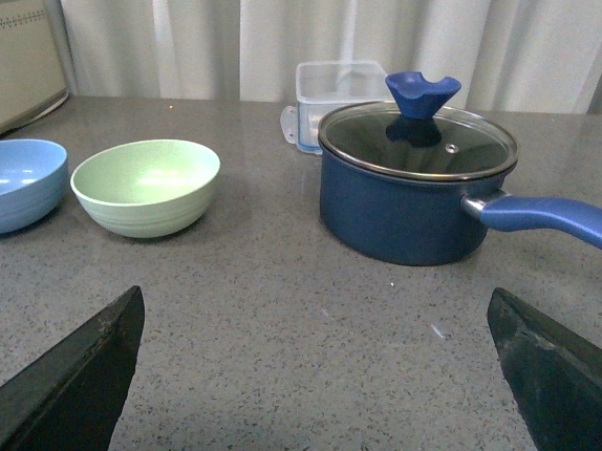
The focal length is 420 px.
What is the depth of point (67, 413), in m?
0.069
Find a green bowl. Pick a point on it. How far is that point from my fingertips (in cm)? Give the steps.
Where the fingertips would meet: at (306, 298), depth ~ 10.0 cm
Green bowl: at (146, 185), depth ~ 44.2 cm
Ahead = object depth - fingertip depth = 44.2 - 10.0 = 34.2 cm
Right of the fingertips ~ -14.3 cm
Down from the fingertips ~ -4.3 cm
Total distance = sqrt(ahead**2 + right**2 + down**2) = sqrt(34.2**2 + (-14.3)**2 + (-4.3)**2) = 37.3 cm
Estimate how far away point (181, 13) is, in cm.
68.6
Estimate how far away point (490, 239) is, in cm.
38.3
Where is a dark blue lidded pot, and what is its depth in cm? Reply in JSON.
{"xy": [415, 193], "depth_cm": 30.9}
